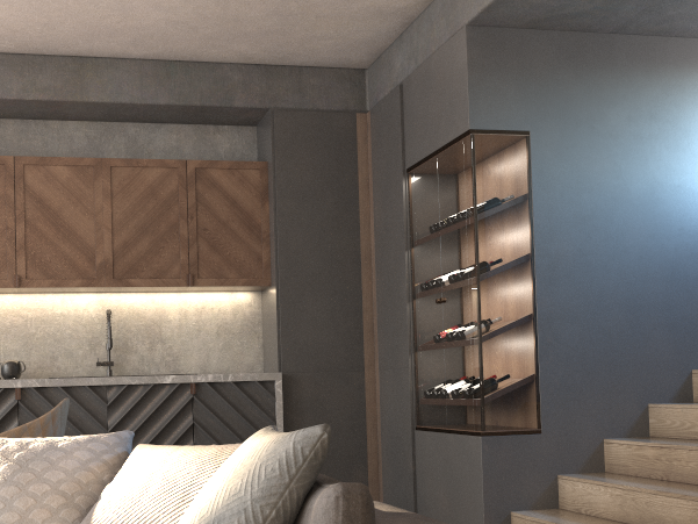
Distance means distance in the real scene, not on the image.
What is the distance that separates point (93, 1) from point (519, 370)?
313cm

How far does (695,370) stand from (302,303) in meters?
2.54

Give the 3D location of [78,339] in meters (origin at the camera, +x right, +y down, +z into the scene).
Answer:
(-1.87, 0.54, 6.98)

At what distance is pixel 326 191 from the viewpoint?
709 centimetres

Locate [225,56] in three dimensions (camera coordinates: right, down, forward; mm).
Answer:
(-820, -1356, 6898)

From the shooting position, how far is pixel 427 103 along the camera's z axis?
6.16 metres

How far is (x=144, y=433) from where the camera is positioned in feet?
21.3

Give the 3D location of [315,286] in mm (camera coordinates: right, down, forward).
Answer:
(-231, 168, 6982)

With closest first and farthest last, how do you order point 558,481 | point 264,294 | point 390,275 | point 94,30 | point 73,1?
1. point 558,481
2. point 73,1
3. point 94,30
4. point 390,275
5. point 264,294

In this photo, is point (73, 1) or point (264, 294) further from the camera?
point (264, 294)

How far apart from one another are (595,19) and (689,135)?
0.89 meters

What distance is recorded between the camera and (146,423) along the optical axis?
21.3ft

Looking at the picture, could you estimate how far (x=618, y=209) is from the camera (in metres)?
5.77

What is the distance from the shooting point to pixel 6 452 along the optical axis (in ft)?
9.78

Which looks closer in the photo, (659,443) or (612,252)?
(659,443)

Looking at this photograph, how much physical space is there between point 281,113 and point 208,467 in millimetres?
4546

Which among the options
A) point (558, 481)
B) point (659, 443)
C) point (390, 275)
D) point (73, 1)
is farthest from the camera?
point (390, 275)

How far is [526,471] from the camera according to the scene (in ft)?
17.8

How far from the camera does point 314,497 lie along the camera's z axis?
179 cm

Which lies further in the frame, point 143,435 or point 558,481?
point 143,435

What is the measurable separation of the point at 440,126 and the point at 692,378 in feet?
6.53

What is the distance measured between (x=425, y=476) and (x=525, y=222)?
1670 millimetres

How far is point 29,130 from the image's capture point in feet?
23.2
